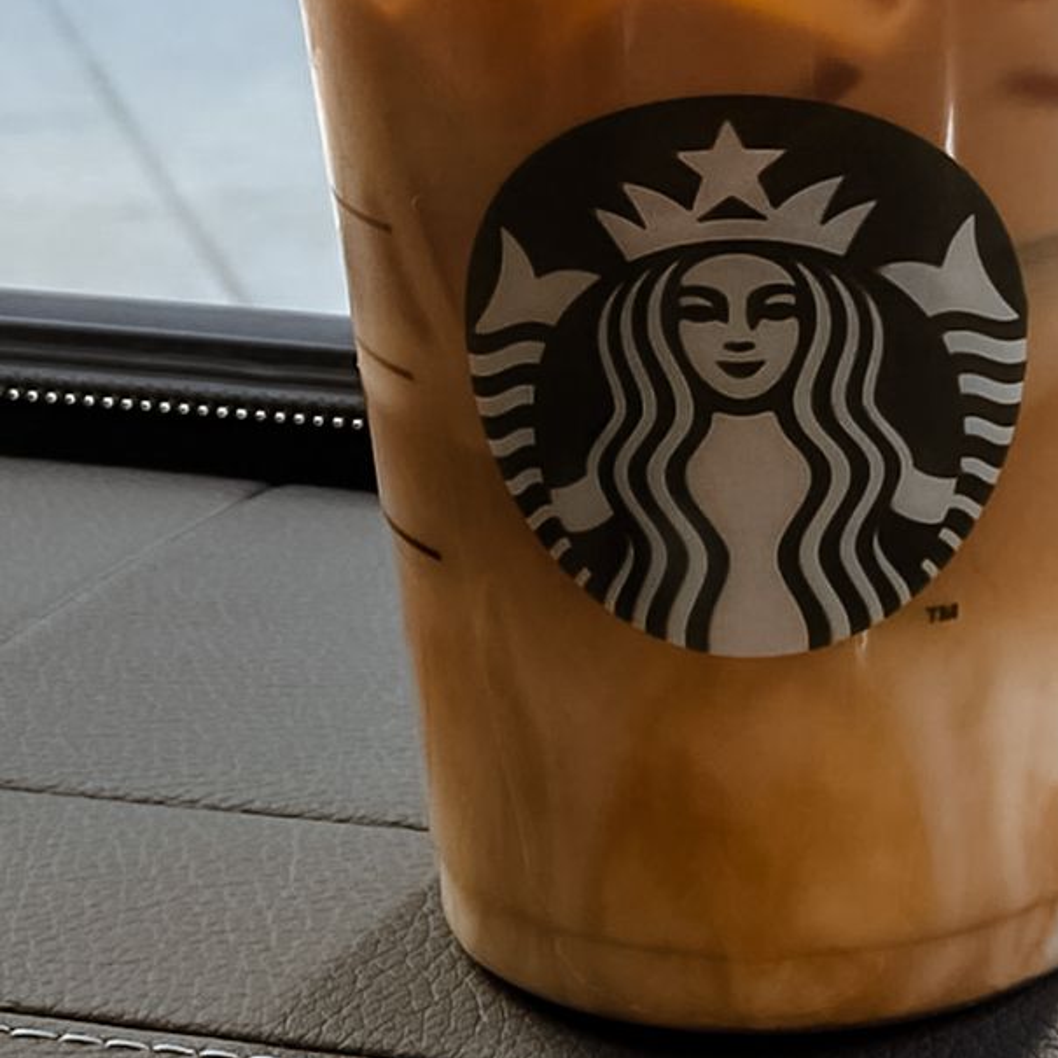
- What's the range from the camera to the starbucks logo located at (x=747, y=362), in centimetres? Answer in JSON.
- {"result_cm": 34.7}
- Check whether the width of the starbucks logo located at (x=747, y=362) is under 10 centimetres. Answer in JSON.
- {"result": true}
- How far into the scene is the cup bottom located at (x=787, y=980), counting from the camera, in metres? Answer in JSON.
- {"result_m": 0.366}
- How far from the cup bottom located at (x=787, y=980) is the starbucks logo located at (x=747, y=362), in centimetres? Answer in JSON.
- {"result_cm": 6.0}
